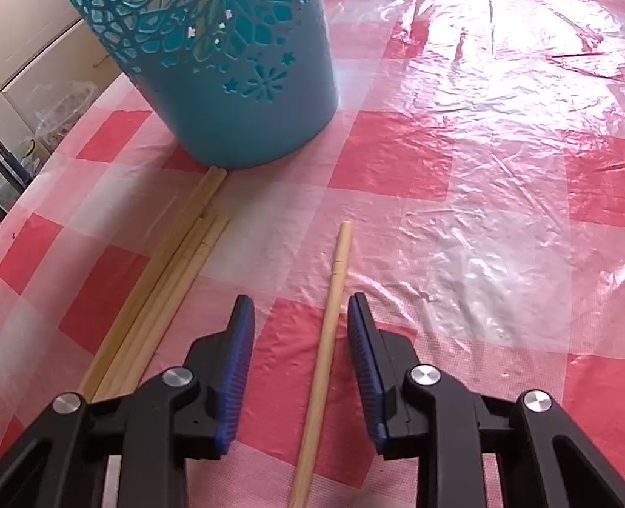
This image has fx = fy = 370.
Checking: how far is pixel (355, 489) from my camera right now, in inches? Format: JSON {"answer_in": 3.9}
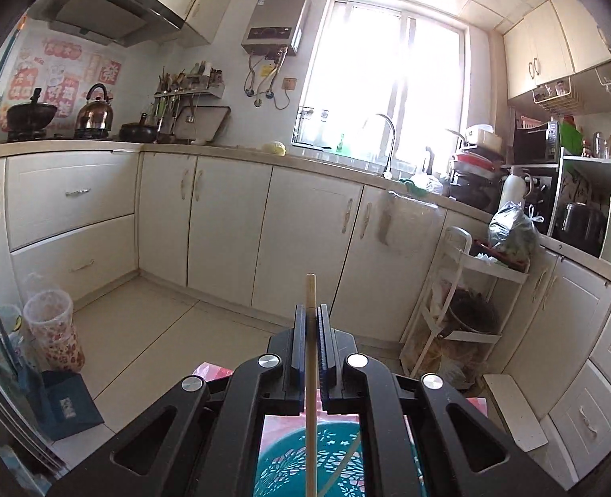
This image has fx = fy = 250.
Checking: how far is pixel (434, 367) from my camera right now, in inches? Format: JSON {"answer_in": 31.9}
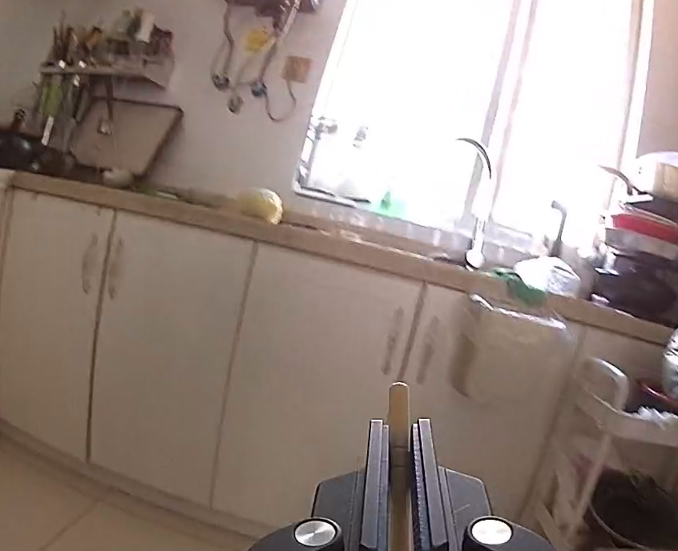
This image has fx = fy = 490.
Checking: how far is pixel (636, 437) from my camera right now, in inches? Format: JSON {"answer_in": 28.8}
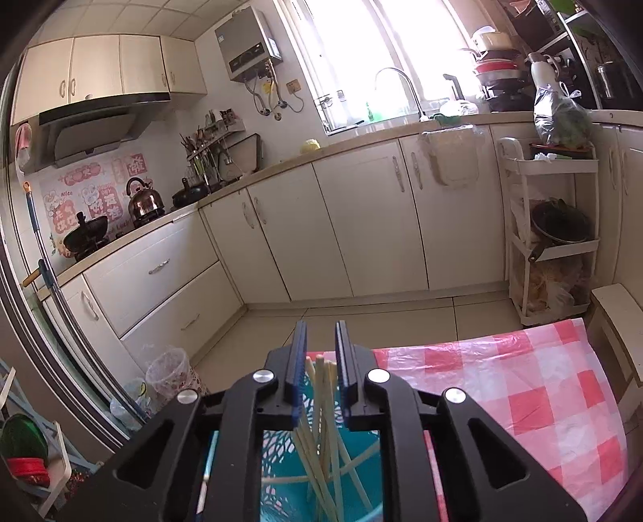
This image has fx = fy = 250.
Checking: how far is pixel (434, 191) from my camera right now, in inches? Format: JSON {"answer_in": 33.5}
